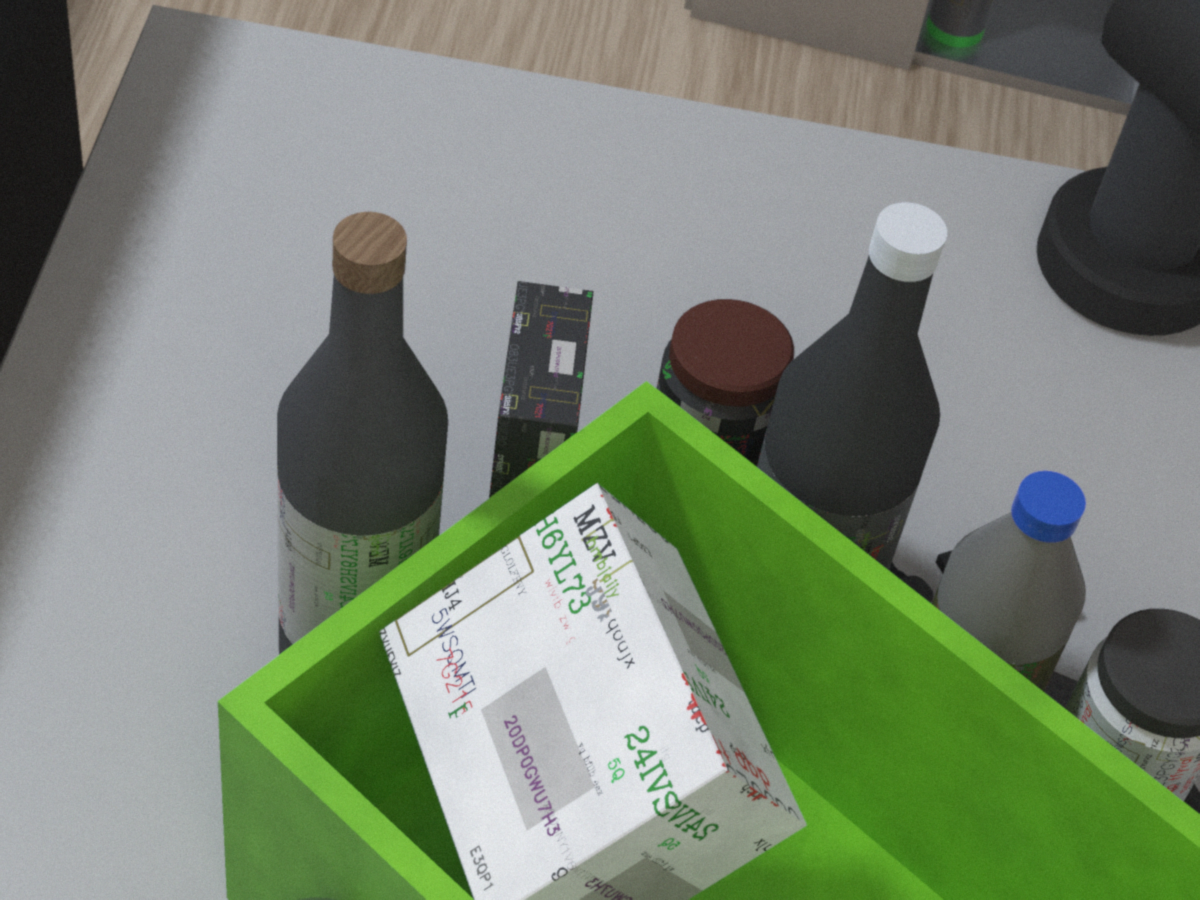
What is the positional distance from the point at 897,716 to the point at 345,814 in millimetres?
275

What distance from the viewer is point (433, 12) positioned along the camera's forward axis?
2.521m

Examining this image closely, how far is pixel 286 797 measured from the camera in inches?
36.49

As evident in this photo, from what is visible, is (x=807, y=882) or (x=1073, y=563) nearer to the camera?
(x=1073, y=563)

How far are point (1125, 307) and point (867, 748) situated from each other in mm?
390

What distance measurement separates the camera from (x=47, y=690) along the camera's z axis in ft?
3.662

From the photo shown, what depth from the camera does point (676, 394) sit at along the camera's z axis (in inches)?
43.35

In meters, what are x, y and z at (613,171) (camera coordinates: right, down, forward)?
(0.008, -0.171, 1.389)

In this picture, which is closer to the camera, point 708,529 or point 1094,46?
point 708,529

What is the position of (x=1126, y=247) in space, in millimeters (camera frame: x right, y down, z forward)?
(309, -119, 1328)

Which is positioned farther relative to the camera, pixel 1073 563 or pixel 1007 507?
pixel 1007 507

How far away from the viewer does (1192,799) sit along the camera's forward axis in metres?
1.134

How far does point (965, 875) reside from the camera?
3.496 feet

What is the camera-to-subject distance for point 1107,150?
249.6cm

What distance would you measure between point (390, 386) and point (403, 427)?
0.071 feet

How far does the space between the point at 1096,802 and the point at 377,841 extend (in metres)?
0.307

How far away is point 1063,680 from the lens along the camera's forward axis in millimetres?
1183

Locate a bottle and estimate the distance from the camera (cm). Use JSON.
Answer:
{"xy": [356, 439], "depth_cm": 97.1}
